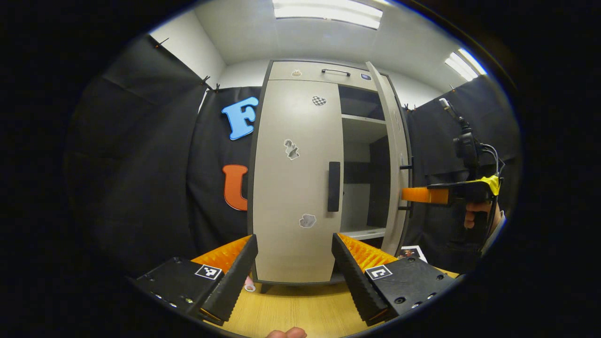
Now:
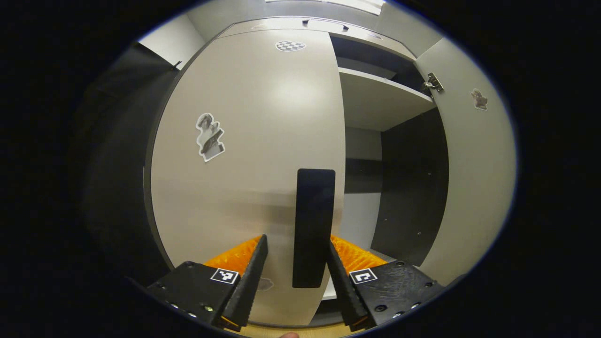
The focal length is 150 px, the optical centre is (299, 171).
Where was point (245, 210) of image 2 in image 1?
[308, 178]
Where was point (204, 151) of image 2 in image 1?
[289, 155]
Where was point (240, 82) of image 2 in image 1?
[300, 126]
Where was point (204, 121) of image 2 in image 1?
[287, 143]
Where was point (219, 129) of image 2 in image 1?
[296, 147]
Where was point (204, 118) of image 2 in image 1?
[287, 141]
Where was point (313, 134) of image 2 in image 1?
[332, 150]
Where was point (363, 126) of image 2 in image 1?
[357, 140]
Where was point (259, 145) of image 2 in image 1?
[313, 154]
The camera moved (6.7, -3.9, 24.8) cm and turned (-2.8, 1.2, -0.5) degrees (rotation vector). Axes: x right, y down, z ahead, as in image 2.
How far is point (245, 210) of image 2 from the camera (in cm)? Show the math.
In image 1: (308, 178)
Lens distortion: too large to triangulate
Depth by eye: about 13.3 cm
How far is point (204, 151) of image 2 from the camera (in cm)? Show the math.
In image 1: (289, 155)
Lens distortion: too large to triangulate
Depth by eye: about 13.3 cm
